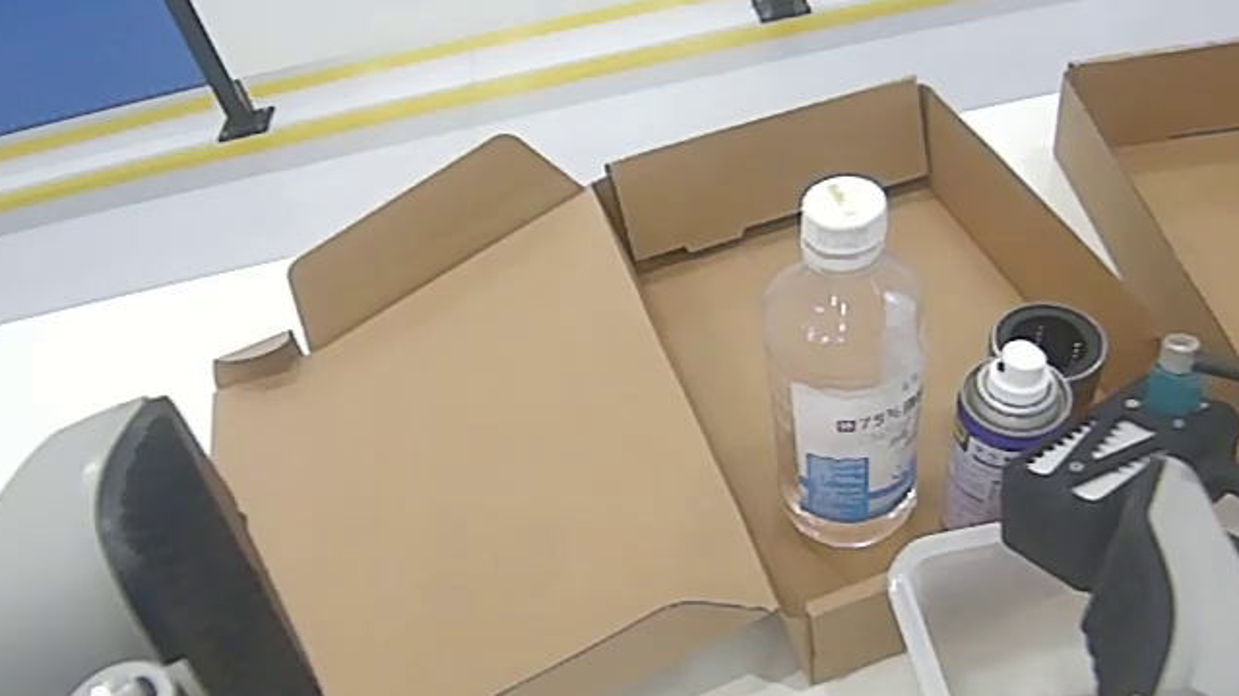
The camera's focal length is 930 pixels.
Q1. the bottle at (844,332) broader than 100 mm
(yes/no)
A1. No

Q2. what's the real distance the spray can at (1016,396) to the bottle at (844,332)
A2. Estimated: 74 mm.

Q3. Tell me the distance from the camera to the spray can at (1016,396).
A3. Estimated at 362 mm.

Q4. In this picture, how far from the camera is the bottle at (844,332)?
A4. It's roughly 352 mm from the lens.

